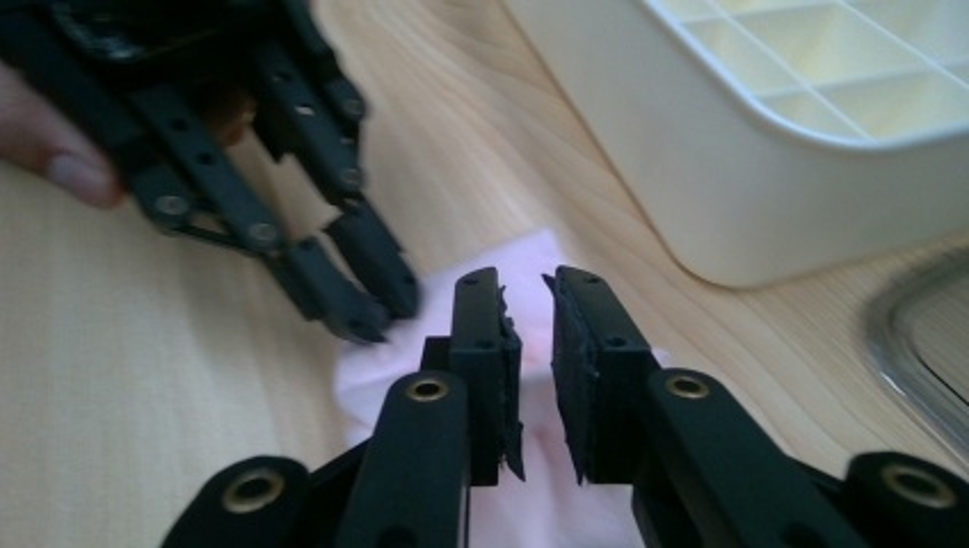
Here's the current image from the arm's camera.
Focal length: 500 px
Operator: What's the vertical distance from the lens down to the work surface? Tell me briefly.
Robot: The camera is at 156 mm.
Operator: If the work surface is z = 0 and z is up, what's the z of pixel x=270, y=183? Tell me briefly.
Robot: It's 0 mm up.
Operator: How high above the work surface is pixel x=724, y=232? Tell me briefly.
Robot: It's 30 mm up.
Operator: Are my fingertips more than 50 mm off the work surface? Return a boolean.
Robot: True
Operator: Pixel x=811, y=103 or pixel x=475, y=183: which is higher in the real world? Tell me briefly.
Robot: Pixel x=811, y=103 is higher.
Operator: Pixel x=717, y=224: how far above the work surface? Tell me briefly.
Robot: Its height is 30 mm.
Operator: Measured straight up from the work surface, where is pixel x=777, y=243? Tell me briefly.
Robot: It's 30 mm up.
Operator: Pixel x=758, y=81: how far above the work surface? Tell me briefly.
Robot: It's 35 mm up.
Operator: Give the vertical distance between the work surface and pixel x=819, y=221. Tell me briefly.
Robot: It's 40 mm up.
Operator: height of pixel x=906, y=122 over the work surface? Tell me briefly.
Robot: It's 25 mm up.
